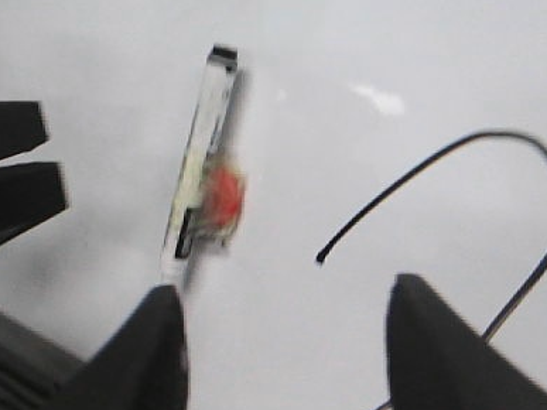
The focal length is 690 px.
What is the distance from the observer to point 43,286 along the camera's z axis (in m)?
0.47

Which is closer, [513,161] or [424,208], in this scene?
[513,161]

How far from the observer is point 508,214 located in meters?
0.27

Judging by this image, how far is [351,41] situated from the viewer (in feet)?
1.02

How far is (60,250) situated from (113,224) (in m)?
0.06

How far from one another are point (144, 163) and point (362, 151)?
147 mm

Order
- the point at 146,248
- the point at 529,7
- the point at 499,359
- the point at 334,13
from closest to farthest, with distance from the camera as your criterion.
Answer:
the point at 499,359 → the point at 529,7 → the point at 334,13 → the point at 146,248

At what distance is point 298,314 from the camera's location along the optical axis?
33.8 cm

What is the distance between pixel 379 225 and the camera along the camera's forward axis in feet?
1.01

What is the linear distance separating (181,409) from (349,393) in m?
0.22

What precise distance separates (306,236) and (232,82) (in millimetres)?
83

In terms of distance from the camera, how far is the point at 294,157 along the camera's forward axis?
0.34 metres

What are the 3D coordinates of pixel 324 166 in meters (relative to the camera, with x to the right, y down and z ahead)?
(0.024, -0.018, 0.325)

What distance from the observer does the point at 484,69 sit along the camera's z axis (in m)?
0.27

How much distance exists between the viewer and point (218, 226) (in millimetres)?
359

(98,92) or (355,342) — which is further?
(98,92)

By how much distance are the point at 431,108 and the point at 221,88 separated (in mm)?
103

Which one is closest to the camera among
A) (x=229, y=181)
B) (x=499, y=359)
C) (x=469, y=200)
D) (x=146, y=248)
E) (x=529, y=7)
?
(x=499, y=359)

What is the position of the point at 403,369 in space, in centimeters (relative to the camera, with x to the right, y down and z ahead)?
(1.9, 2.4, 10.4)

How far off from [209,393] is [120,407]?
30.6 centimetres

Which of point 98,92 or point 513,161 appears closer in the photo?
point 513,161

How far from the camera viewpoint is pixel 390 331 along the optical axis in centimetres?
11.1

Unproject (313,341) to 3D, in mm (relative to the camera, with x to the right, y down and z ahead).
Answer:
(19, 64, 334)
